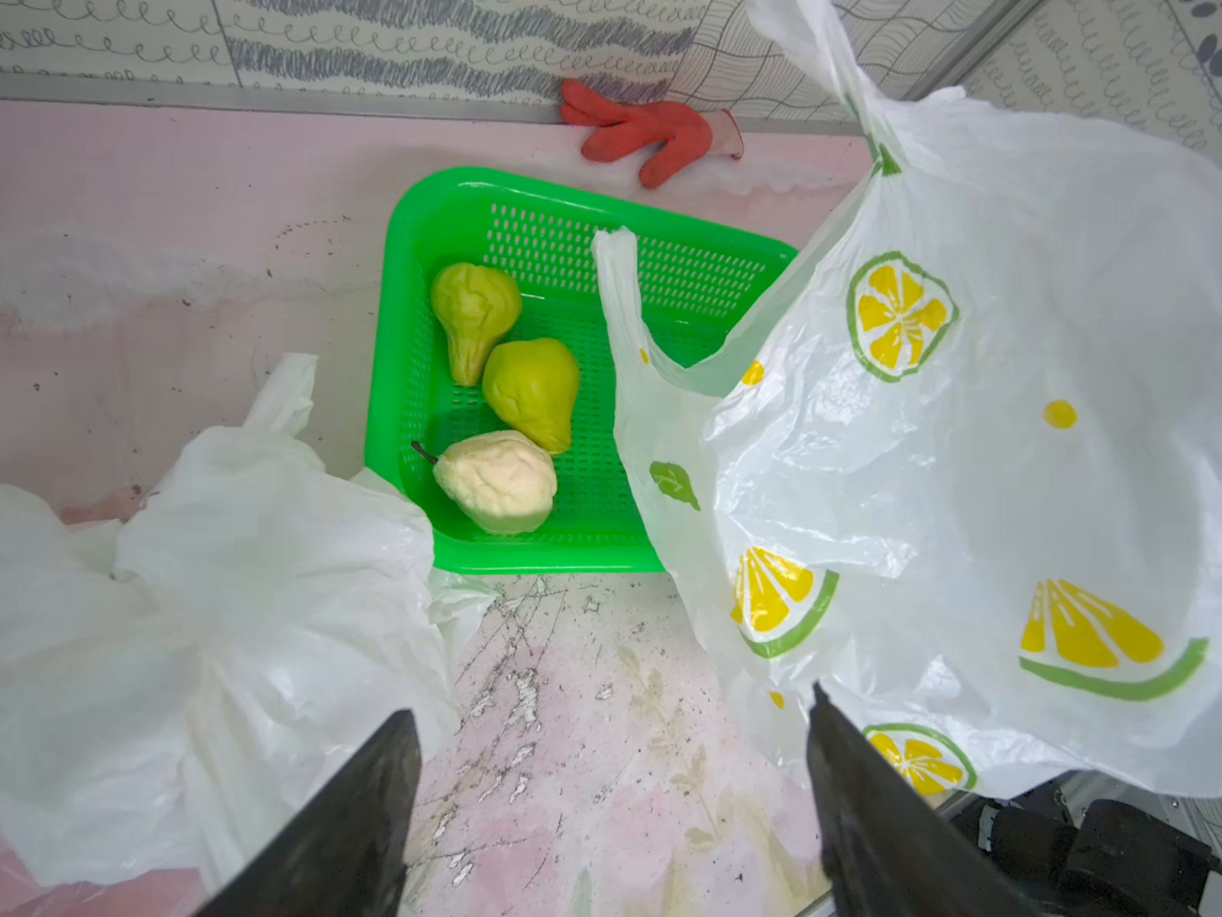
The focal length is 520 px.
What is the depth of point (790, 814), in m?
0.429
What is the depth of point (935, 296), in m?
0.216
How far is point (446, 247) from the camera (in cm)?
38.4
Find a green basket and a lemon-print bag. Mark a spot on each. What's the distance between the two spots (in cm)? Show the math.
Green basket: pixel (489, 218), depth: about 38.8 cm
Lemon-print bag: pixel (1039, 297), depth: about 21.1 cm
Offset in the image plane: about 28.7 cm
Depth offset = 38.8 - 21.1 = 17.7 cm
Total distance = sqrt(offset in the image plane^2 + depth offset^2) = sqrt(28.7^2 + 17.7^2) = 33.7 cm
